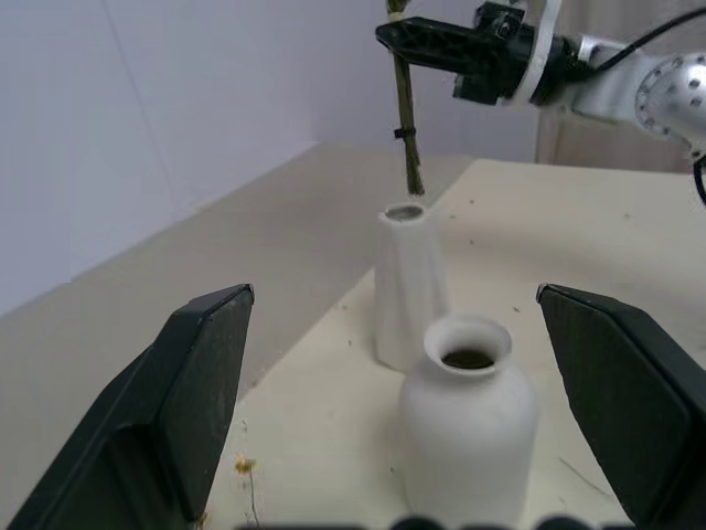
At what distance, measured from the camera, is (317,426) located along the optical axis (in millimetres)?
354

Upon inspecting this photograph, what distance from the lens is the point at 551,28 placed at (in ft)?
1.021

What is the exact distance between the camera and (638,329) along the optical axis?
7.2cm

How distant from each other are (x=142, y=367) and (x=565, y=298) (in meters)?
0.082

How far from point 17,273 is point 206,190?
1.050ft

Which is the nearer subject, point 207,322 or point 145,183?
point 207,322

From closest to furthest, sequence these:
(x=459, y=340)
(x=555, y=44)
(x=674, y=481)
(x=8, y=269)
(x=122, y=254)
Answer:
1. (x=674, y=481)
2. (x=459, y=340)
3. (x=555, y=44)
4. (x=8, y=269)
5. (x=122, y=254)

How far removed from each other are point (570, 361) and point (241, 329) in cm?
7.0

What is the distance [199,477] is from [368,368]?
13.40 inches

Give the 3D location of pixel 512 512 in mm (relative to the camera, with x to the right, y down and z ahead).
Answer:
(95, 148, 260)

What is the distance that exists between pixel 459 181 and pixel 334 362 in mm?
452

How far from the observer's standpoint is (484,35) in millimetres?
311

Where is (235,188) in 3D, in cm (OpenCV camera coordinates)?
(-22.7, -15.3, 83.5)

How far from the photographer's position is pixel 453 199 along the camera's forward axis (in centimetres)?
68.5

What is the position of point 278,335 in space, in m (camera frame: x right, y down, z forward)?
(-0.079, 0.071, 0.458)

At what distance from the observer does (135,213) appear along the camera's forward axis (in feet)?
2.207

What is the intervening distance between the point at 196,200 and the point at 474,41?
0.584 m

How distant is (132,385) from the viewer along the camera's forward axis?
62 mm

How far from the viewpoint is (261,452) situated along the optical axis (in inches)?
13.38

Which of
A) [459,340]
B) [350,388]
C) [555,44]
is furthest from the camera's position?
[350,388]

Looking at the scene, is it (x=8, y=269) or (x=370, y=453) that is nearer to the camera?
(x=370, y=453)

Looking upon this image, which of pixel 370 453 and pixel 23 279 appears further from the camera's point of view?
pixel 23 279

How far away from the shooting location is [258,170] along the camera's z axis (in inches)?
34.45
